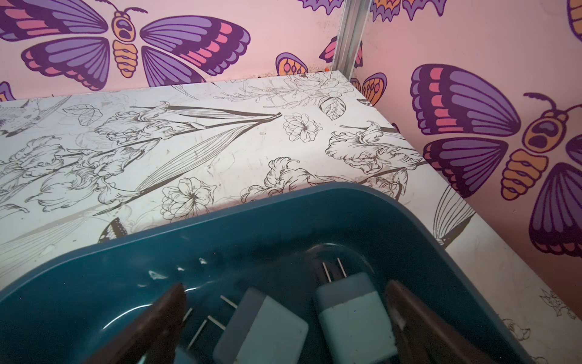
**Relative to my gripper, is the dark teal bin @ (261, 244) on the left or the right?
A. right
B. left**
B

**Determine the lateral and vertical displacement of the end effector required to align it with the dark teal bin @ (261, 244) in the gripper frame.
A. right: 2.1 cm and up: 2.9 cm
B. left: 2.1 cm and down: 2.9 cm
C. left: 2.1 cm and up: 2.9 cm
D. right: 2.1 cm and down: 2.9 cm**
B

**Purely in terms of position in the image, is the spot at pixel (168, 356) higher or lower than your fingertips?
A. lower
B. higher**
A

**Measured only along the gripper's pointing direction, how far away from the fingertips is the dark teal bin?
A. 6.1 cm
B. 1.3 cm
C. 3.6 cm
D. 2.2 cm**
A

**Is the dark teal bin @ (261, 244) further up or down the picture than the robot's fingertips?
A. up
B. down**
A

